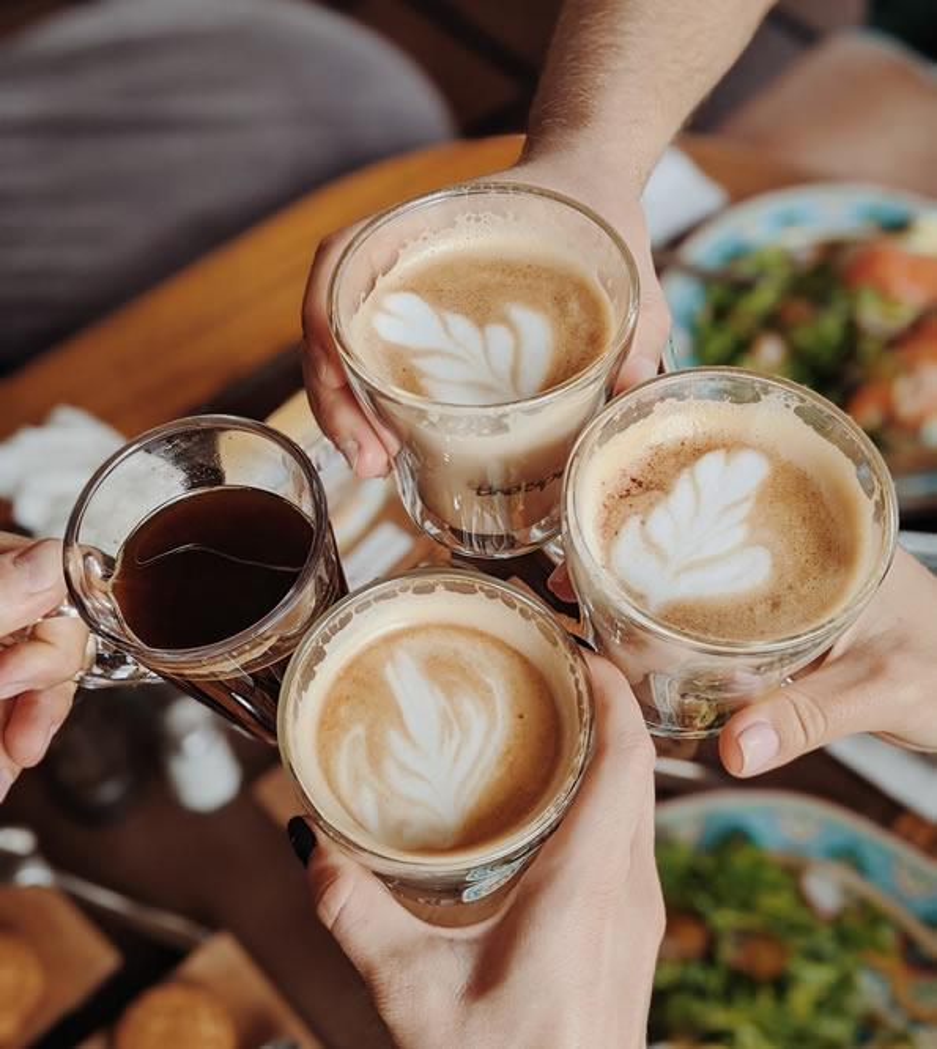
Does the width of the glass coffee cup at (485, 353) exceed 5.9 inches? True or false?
False
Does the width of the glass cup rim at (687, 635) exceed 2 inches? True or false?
True
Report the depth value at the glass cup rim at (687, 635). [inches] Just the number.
17
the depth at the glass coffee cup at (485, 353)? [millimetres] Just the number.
494
